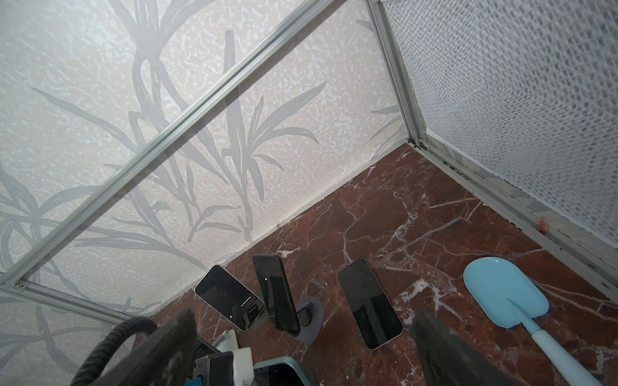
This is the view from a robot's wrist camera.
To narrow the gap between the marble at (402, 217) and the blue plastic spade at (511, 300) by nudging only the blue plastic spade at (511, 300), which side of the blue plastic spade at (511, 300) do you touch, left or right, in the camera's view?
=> Right
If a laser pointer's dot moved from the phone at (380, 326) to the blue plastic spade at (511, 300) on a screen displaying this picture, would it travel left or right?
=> Right
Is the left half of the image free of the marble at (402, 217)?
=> Yes
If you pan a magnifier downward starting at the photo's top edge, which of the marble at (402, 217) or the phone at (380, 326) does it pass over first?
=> The marble
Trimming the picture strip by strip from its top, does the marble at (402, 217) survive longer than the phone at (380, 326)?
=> No
